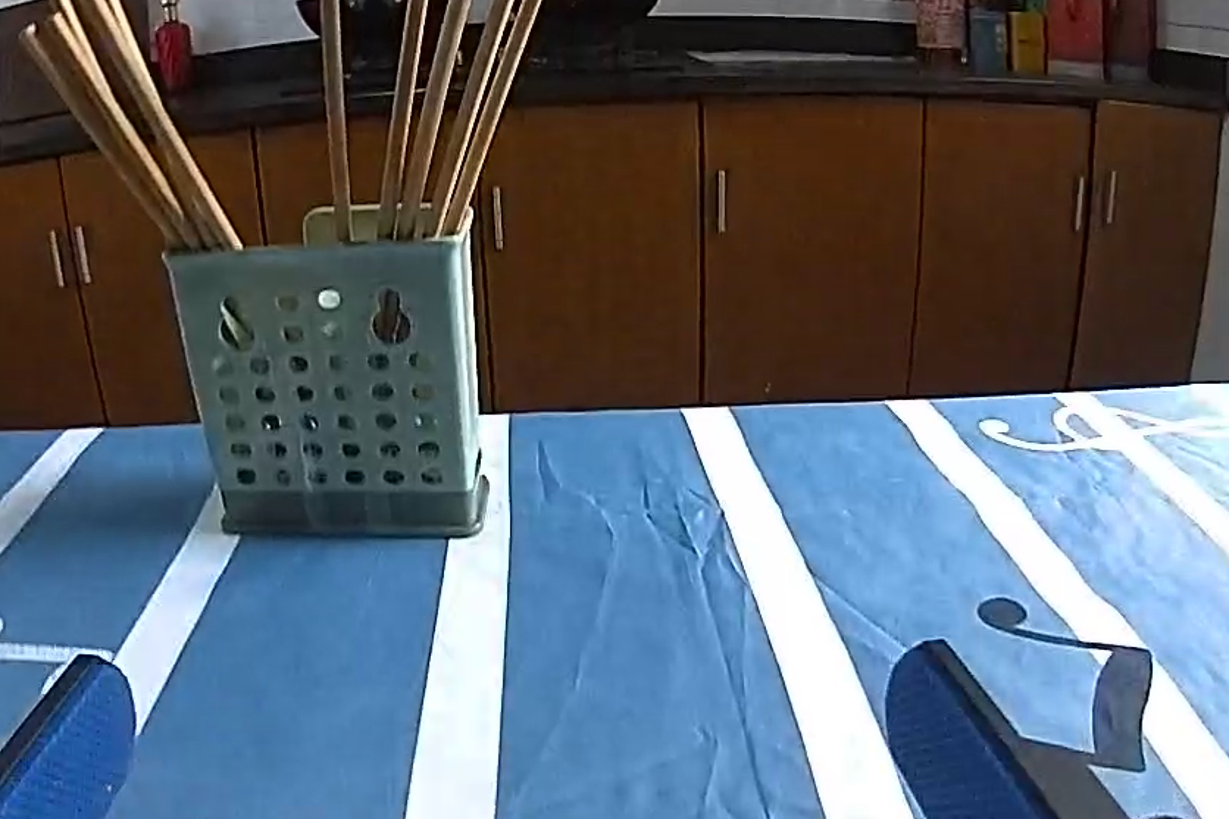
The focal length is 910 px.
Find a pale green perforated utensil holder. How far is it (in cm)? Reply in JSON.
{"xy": [331, 360], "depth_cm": 39.0}
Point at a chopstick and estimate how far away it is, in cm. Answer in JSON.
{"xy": [412, 208], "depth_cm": 35.4}
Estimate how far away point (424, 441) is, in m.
0.404
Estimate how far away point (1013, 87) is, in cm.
140.8
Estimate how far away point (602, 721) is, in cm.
30.2
